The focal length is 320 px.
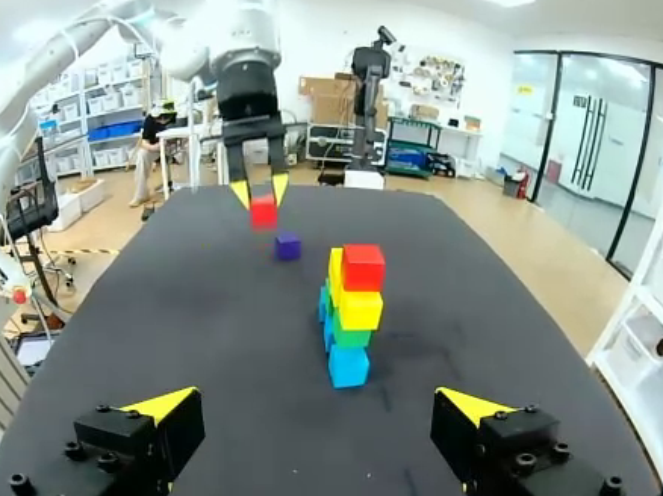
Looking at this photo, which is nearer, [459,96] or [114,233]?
[114,233]

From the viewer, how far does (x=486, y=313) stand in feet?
1.303

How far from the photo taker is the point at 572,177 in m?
3.259

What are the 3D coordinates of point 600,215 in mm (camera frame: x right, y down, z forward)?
(3211, -495, 2824)

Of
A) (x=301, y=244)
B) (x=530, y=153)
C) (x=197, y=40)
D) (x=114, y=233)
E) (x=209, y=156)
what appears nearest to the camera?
(x=197, y=40)

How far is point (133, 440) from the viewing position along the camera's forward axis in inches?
2.07

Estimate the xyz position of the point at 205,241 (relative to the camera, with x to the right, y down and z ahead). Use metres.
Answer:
(-0.211, -0.014, 0.509)

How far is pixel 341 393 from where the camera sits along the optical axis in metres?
0.271

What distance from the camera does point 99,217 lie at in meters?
2.388

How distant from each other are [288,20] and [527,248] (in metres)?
3.985

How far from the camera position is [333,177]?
325.6 cm

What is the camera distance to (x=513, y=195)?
3.998m

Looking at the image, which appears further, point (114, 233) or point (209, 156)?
point (209, 156)

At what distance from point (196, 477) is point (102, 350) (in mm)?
190

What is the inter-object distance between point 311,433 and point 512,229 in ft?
10.659

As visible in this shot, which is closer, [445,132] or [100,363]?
[100,363]

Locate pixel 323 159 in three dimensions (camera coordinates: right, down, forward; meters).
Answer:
(-0.099, -1.079, 3.789)

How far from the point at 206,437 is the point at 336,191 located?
650mm

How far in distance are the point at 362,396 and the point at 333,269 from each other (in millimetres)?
123

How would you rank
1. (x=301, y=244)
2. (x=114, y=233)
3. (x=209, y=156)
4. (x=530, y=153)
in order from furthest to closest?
(x=530, y=153)
(x=209, y=156)
(x=114, y=233)
(x=301, y=244)

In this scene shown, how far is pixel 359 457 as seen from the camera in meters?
0.213

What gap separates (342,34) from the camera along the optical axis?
3667 mm

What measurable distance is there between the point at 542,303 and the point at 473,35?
4.166 metres
